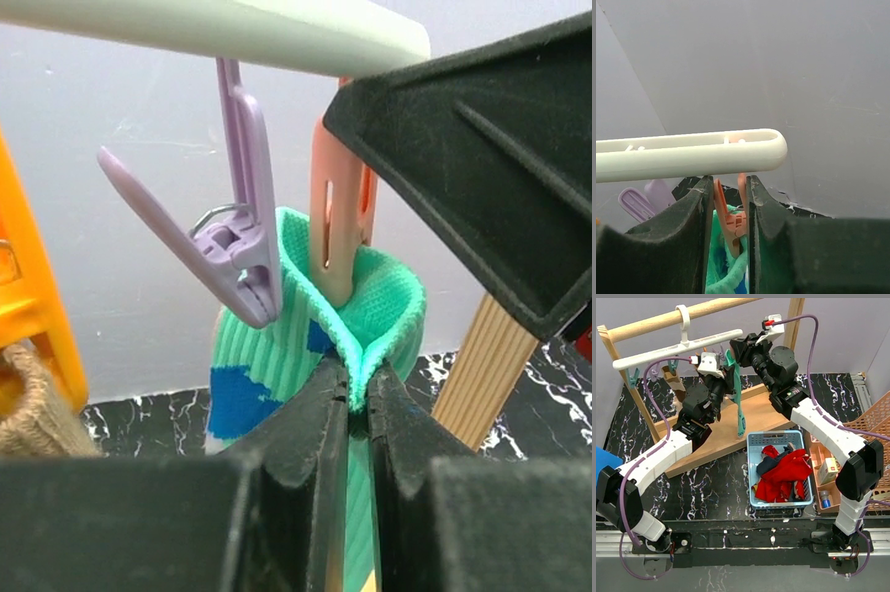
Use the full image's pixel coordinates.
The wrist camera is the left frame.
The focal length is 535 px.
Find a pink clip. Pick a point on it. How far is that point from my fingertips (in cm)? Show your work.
Where the fingertips would meet: at (357, 365), depth ≈ 14.9 cm
Pink clip: at (338, 210), depth ≈ 15.2 cm
Ahead = object depth - fingertip depth = 15.2 - 14.9 = 0.3 cm
Right of the fingertips ≈ -0.6 cm
Down from the fingertips ≈ -4.4 cm
Distance = √(ahead² + right² + down²) = √(0.3² + (-0.6)² + (-4.4)²) = 4.5 cm
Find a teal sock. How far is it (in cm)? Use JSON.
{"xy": [267, 351], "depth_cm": 16.6}
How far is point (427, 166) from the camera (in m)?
0.12
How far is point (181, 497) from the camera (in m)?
0.03
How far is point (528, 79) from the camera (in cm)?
10.7
